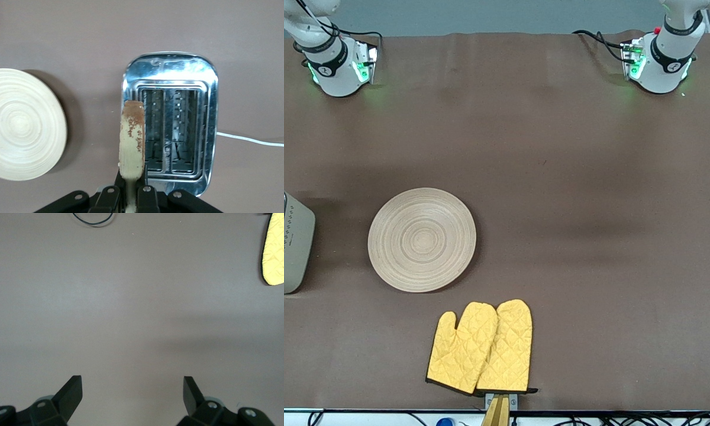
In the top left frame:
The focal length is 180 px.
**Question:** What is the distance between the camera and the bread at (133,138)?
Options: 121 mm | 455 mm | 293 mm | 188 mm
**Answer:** 121 mm

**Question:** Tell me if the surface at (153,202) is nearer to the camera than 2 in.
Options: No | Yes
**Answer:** No

